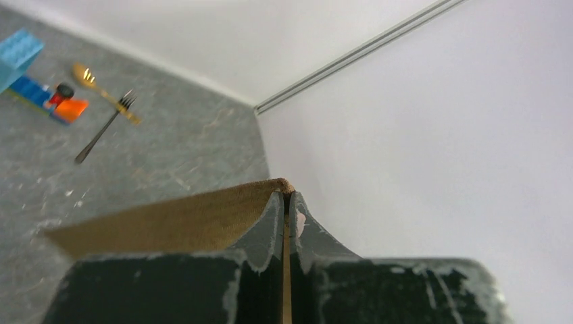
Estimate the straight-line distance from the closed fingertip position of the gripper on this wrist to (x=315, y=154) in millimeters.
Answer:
841

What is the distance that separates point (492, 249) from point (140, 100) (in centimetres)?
90.8

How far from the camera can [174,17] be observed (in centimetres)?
66.8

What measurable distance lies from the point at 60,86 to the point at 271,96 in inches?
27.34

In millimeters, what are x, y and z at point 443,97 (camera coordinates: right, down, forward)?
(418, -180, 795)

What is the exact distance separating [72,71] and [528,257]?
105.4 cm

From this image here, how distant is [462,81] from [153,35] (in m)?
0.80

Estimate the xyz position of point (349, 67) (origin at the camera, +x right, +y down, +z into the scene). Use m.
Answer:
(0.193, -0.314, 0.960)

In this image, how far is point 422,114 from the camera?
0.82 metres

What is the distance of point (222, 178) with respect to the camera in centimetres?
82.6

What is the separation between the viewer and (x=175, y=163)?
0.71 meters

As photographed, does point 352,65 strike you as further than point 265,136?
No

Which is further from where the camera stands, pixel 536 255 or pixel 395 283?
pixel 536 255

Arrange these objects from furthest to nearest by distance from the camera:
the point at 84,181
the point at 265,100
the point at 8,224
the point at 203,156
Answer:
the point at 265,100, the point at 203,156, the point at 84,181, the point at 8,224

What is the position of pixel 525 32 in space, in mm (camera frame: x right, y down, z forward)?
(583, -324, 719)

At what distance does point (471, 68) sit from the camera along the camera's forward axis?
770mm

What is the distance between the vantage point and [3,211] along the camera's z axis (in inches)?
16.82

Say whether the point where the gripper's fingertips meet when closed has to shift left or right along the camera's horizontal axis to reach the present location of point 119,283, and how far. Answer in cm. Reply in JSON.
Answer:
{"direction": "left", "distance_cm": 1.7}

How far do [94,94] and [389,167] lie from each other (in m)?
0.75

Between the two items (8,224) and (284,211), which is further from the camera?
(8,224)

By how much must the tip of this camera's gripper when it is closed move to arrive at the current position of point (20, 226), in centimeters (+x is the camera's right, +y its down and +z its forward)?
(-40.7, 7.7, 28.8)

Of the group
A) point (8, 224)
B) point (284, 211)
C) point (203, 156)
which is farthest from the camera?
point (203, 156)

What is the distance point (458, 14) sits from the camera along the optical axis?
0.81m

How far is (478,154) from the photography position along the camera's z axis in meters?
0.73

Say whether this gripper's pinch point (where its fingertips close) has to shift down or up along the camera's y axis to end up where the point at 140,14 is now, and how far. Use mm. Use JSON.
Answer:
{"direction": "up", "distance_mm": 348}

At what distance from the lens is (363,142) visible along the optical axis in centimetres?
89.9

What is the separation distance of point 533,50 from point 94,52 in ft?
3.37
